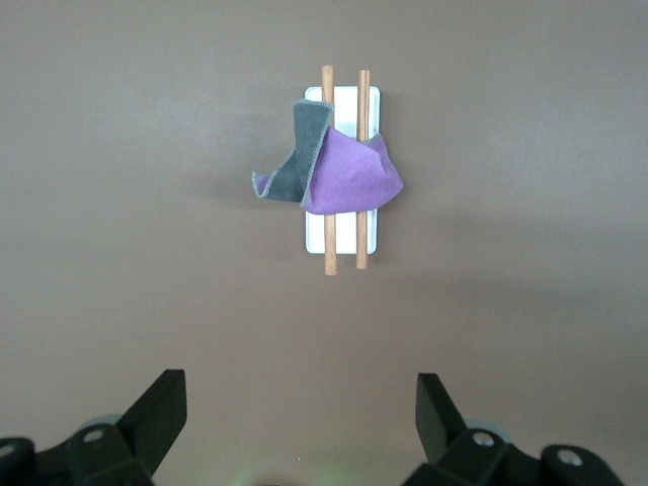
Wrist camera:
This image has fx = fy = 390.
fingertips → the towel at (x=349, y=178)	31cm
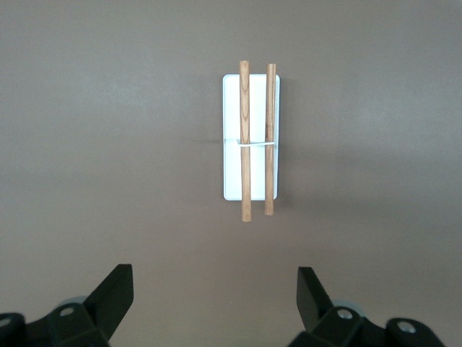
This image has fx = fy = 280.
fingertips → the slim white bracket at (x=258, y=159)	37cm
